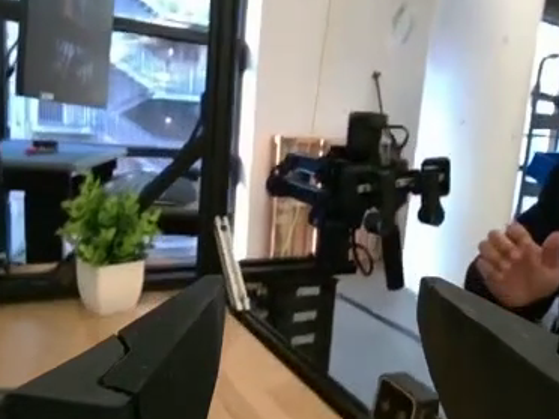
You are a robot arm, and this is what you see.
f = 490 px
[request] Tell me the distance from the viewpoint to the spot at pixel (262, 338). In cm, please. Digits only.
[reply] 60.5
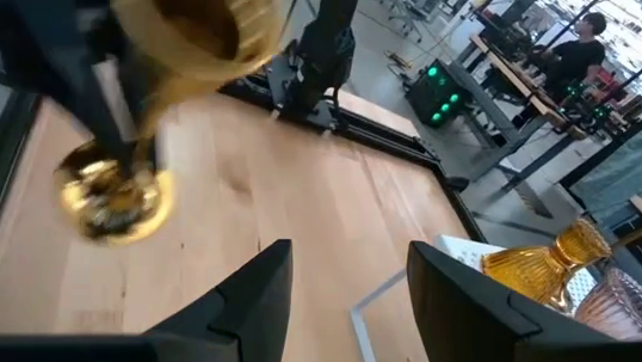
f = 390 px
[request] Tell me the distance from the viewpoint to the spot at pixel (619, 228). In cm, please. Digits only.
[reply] 343.2
